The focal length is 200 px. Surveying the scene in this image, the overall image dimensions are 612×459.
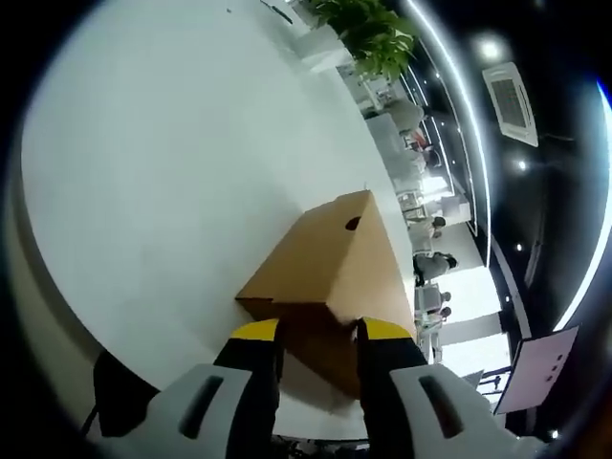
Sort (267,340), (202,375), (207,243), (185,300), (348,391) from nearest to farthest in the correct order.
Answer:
(202,375)
(267,340)
(185,300)
(207,243)
(348,391)

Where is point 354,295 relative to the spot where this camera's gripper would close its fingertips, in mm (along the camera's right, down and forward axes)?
(27, -10, 2)

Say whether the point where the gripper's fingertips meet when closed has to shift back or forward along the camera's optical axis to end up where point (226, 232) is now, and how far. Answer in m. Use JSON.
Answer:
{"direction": "forward", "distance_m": 0.037}

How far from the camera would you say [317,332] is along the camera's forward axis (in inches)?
4.79

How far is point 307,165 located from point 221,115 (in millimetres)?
159

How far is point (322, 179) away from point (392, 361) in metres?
0.309

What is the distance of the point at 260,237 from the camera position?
0.639 feet

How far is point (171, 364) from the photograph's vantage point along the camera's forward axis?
8.9 cm

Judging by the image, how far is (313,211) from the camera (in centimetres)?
24.7

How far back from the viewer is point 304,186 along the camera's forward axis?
0.932ft

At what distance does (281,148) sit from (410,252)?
1.091 meters

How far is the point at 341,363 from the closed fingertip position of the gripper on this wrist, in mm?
73

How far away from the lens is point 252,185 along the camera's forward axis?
0.654 feet

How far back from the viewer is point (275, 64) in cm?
29.5

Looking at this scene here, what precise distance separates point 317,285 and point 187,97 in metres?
0.211

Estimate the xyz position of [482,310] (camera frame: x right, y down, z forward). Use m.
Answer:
(3.723, 1.717, 3.144)

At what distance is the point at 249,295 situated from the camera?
0.477 ft

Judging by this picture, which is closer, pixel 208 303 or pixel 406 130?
pixel 208 303

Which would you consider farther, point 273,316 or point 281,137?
point 281,137

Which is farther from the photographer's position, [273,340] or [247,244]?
[247,244]

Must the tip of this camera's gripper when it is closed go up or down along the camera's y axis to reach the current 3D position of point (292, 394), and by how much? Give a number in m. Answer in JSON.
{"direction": "down", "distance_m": 0.122}

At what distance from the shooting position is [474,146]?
323.9cm

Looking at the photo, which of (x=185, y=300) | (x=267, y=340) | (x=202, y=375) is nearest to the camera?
(x=202, y=375)

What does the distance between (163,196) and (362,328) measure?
0.526 ft

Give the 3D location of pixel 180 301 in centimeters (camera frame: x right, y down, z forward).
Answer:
(-9.5, 4.8, 11.3)

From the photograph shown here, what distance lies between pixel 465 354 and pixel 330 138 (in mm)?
4523

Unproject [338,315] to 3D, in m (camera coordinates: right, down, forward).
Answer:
(0.013, 0.046, 0.107)
